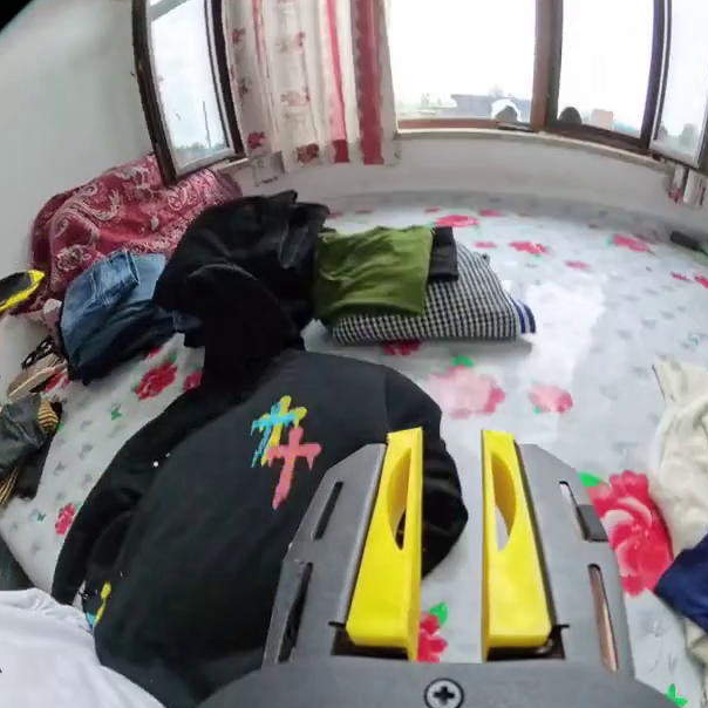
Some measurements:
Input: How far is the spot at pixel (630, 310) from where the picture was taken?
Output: About 77.1 centimetres from the camera.
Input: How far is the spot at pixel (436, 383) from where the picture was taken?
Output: About 64.6 centimetres from the camera.
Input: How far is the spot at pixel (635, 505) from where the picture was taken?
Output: About 34.7 centimetres from the camera.
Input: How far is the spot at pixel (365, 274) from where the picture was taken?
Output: About 75.8 centimetres from the camera.
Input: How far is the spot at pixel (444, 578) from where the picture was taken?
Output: About 34.7 centimetres from the camera.
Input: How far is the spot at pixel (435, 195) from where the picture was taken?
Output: About 179.9 centimetres from the camera.
